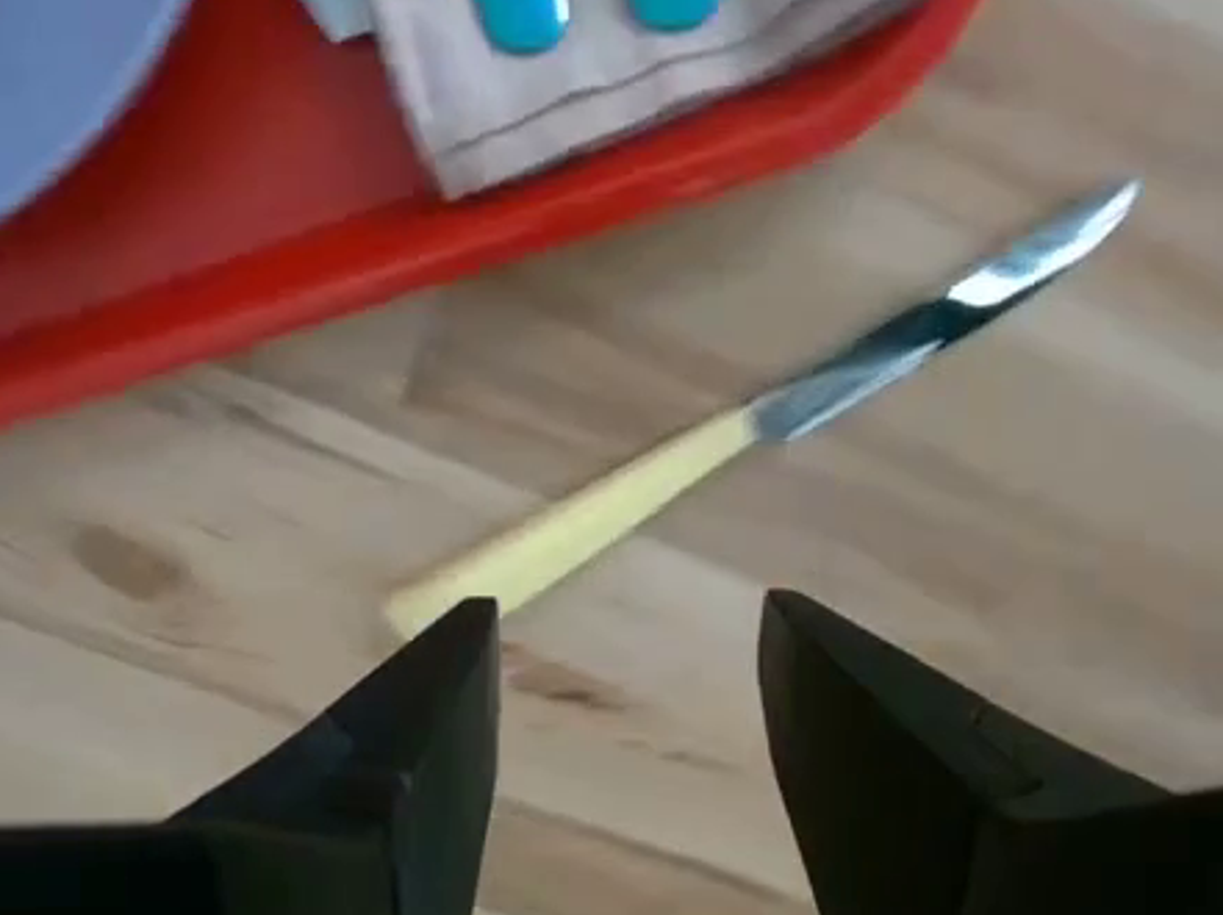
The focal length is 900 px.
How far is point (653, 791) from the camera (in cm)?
26.7
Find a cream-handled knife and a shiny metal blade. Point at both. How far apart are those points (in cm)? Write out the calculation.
Cream-handled knife: at (528, 558), depth: about 24.9 cm
Shiny metal blade: at (1013, 275), depth: about 22.6 cm
Gap in the image plane: about 14.3 cm
Depth gap = 24.9 - 22.6 = 2.3 cm
Total distance = sqrt(gap in the image plane^2 + depth gap^2) = sqrt(14.3^2 + 2.3^2) = 14.5 cm
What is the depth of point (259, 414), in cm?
24.1
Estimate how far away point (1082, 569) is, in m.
0.246
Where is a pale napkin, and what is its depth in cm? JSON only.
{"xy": [508, 112], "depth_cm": 20.3}
